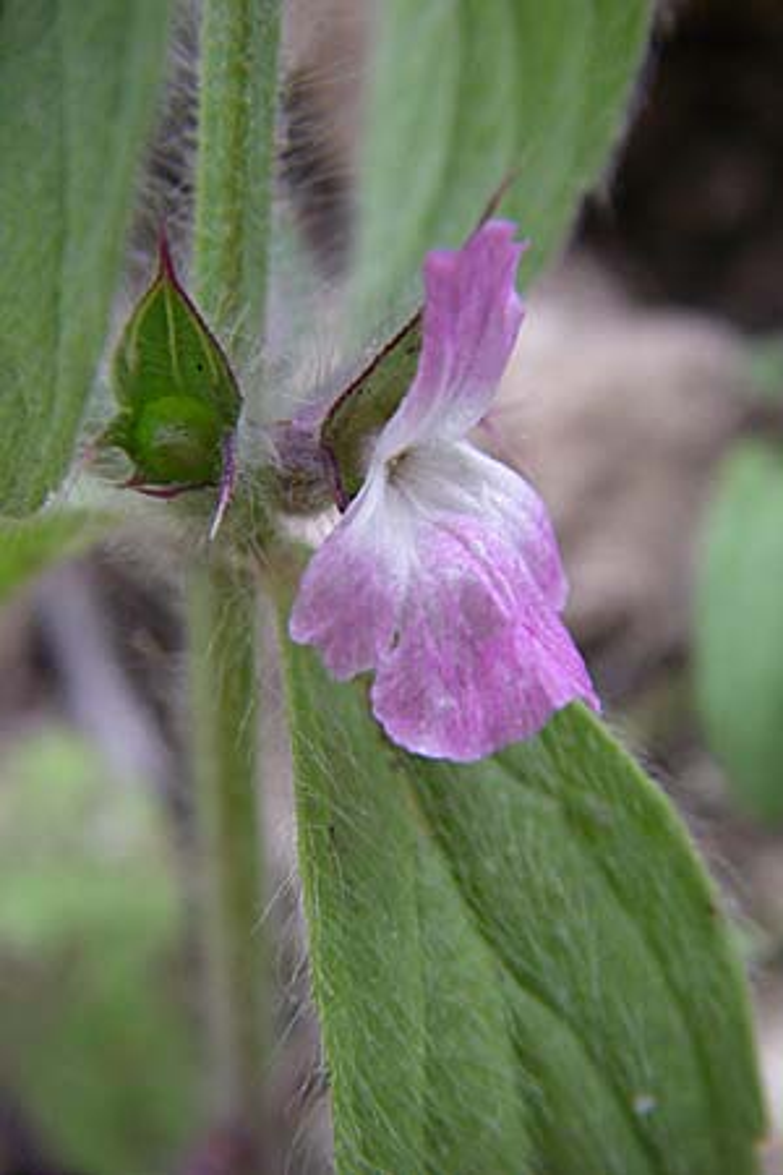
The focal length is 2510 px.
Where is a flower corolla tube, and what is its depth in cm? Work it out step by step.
Location: (447, 544)
Edges: (442, 753), (484, 225)
Span in the image = √((484 - 442)² + (753 - 225)²) = 530 px
Real span ≈ 1.3 cm
Depth = focal length · real span / span in the image = 2510 · 1.3 / 530 = 6.2 cm
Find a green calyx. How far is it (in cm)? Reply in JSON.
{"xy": [173, 390], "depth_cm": 6.6}
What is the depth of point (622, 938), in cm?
7.3
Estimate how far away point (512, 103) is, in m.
0.091
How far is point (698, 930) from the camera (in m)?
0.073
